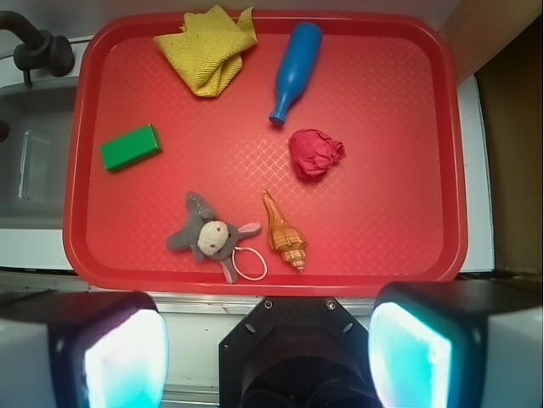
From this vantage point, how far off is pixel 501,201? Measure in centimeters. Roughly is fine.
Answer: 29 cm.
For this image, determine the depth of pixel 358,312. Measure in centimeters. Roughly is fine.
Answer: 29 cm.
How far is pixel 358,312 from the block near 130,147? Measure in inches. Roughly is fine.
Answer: 12 in.
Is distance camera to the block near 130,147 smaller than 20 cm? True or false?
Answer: False.
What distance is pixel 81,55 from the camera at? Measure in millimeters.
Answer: 332 mm.
